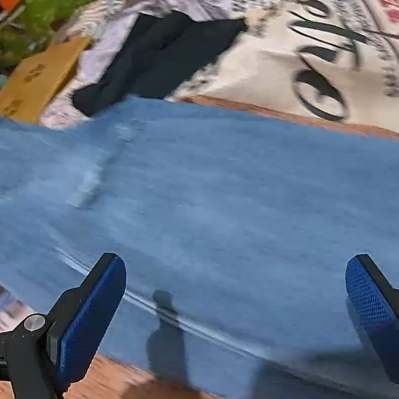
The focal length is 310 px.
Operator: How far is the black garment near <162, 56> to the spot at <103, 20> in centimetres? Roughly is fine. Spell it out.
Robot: Fifty centimetres
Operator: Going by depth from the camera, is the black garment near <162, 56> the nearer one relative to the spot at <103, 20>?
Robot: Yes
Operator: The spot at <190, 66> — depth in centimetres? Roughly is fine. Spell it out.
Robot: Forty-four centimetres
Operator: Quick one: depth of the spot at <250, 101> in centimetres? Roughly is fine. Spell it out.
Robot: Twenty-nine centimetres
